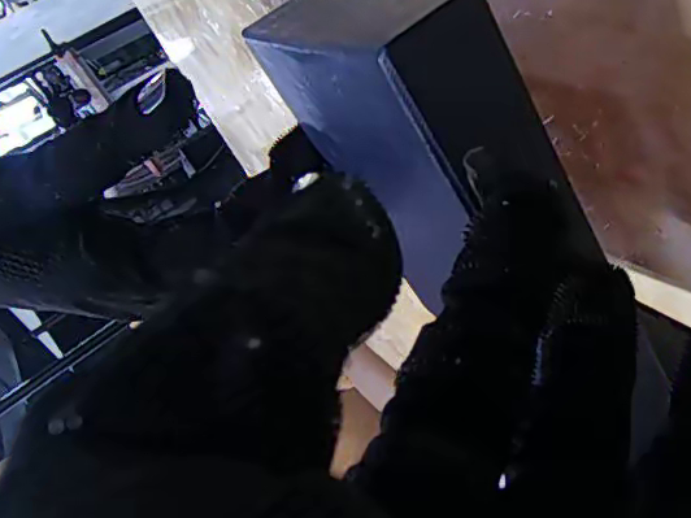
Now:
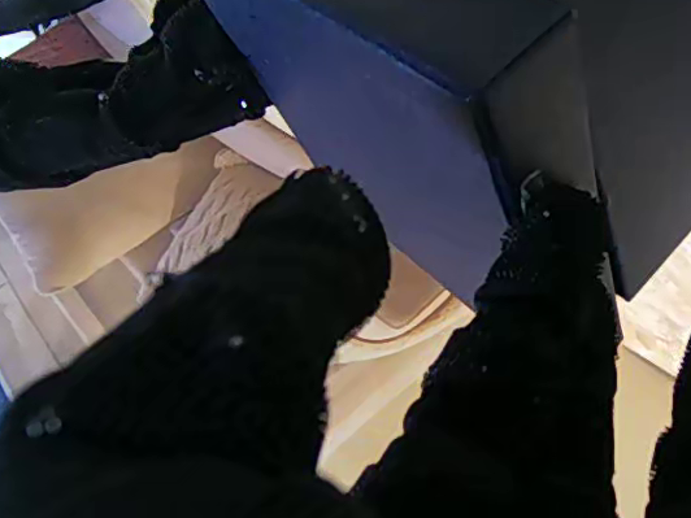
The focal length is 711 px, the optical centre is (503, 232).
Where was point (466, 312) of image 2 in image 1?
out of view
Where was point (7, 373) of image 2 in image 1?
out of view
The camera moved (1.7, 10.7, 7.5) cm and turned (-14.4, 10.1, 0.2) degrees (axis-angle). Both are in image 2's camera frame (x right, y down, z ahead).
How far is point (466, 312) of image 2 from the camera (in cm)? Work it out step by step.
Same point in image 1: out of view, so can't triangulate
Depth ≈ 56.3 cm
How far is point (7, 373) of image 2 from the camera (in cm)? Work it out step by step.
Same point in image 1: out of view, so can't triangulate
Depth ≈ 55.6 cm
